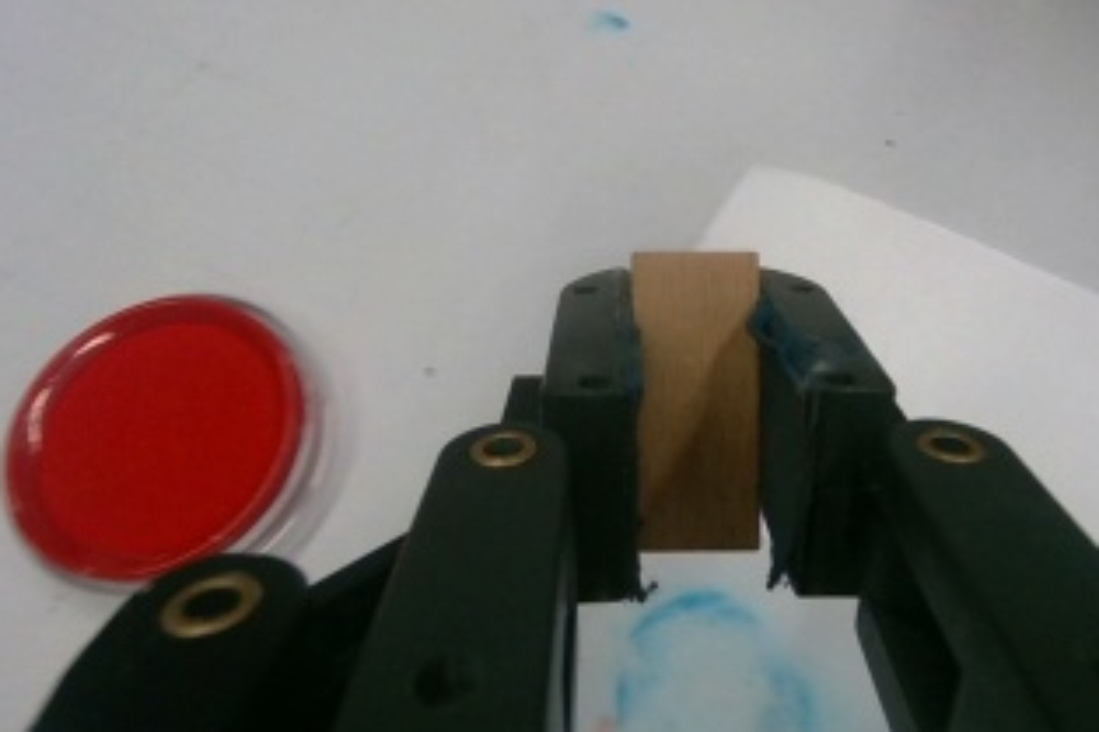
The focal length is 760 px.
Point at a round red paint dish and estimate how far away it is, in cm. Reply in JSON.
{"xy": [159, 453], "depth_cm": 19.2}
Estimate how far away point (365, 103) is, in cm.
24.4
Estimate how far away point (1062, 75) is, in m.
0.235
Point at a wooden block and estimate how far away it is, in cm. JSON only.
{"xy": [694, 288], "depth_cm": 10.2}
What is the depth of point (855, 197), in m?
0.223
